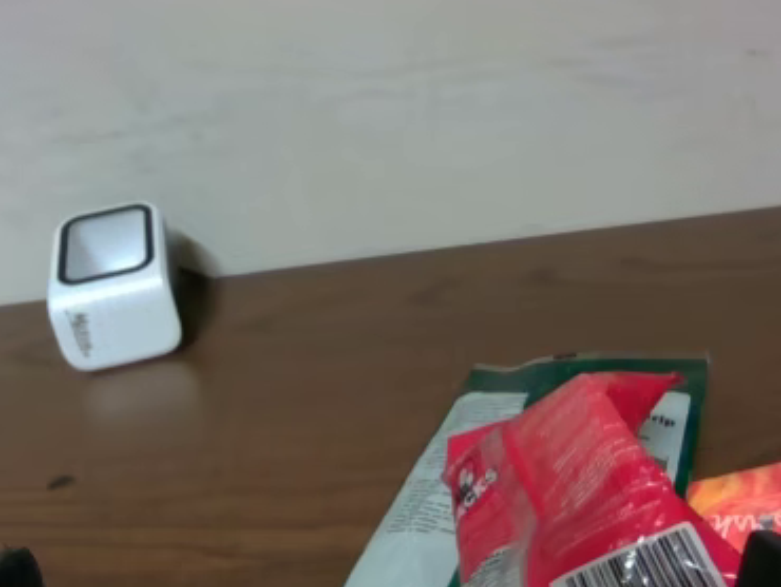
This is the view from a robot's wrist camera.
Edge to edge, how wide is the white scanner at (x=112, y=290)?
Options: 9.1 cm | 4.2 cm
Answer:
9.1 cm
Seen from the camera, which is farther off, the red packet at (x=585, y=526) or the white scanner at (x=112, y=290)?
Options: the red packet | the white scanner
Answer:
the white scanner
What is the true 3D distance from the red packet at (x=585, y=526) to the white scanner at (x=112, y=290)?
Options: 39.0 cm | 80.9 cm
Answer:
39.0 cm
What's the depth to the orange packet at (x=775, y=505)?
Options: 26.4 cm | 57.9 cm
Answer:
26.4 cm
